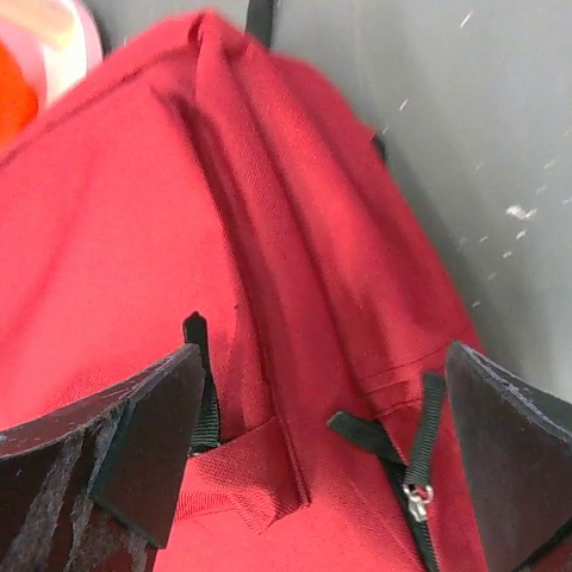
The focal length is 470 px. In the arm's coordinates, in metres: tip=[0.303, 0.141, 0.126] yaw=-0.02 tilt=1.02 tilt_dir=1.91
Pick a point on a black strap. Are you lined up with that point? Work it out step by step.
Black strap: pixel (206, 437)
Where the gripper would land if lowered straight down: (379, 346)
Gap right in the picture ≈ -0.041 m
Gap up in the picture ≈ -0.030 m
Picture right, in the arm's axes = (cos(yaw), sin(yaw)) = (cos(-0.02), sin(-0.02)) = (1.000, -0.020)
Picture up, in the arm's axes = (-sin(yaw), cos(yaw)) = (0.020, 1.000)
Move = gap right × picture right + gap up × picture up = -0.041 × (1.000, -0.020) + (-0.030) × (0.020, 1.000) = (-0.042, -0.029) m
New position = tip + move = (0.303, 0.141) + (-0.042, -0.029) = (0.261, 0.112) m
Length of the move = √((-0.042)² + (-0.029)²) = 0.051 m
Lined up (within 0.02 m)? 0.051 ≥ 0.02, so no
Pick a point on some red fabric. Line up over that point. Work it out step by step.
Red fabric: pixel (206, 178)
Where the gripper would land if lowered straight down: (379, 346)
Gap right in the picture ≈ -0.059 m
Gap up in the picture ≈ 0.067 m
Picture right, in the arm's axes = (cos(yaw), sin(yaw)) = (cos(-0.02), sin(-0.02)) = (1.000, -0.020)
Picture up, in the arm's axes = (-sin(yaw), cos(yaw)) = (0.020, 1.000)
Move = gap right × picture right + gap up × picture up = -0.059 × (1.000, -0.020) + 0.067 × (0.020, 1.000) = (-0.058, 0.068) m
New position = tip + move = (0.303, 0.141) + (-0.058, 0.068) = (0.245, 0.209) m
Length of the move = √((-0.058)² + 0.068²) = 0.089 m
Lined up already (within 0.02 m)? 0.089 ≥ 0.02, so no
